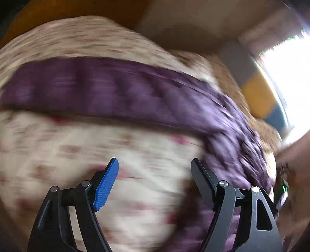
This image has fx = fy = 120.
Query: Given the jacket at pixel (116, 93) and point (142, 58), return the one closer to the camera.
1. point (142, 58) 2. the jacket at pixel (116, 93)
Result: 2. the jacket at pixel (116, 93)
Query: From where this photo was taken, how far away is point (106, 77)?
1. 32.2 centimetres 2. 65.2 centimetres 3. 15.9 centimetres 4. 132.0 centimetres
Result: 3. 15.9 centimetres
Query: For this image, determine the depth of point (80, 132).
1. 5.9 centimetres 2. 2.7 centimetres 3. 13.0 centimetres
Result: 3. 13.0 centimetres
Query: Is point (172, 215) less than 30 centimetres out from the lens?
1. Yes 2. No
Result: 1. Yes
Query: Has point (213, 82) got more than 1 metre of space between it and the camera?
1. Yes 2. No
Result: 2. No
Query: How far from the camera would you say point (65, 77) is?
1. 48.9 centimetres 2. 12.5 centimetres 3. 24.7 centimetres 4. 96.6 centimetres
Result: 2. 12.5 centimetres
